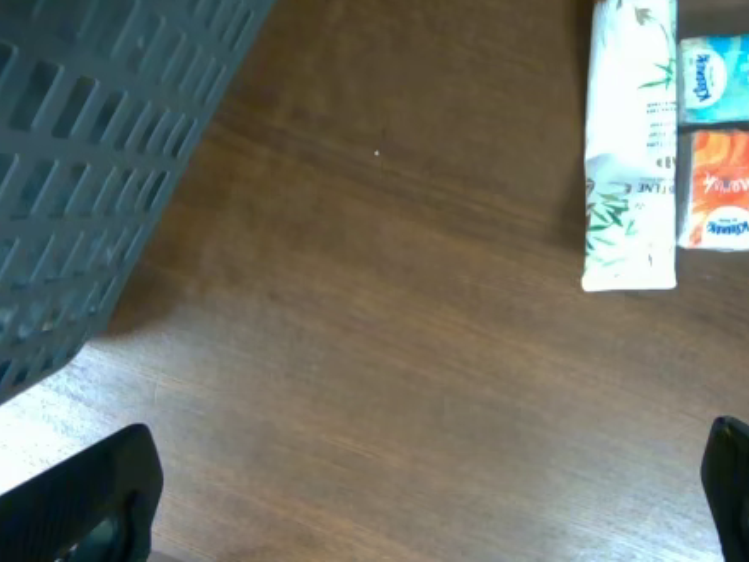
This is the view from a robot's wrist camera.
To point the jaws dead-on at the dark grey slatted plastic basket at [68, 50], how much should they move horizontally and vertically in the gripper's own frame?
left: 13.3 centimeters, then up: 5.2 centimeters
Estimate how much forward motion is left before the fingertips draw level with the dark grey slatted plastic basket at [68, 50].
14.0 centimeters
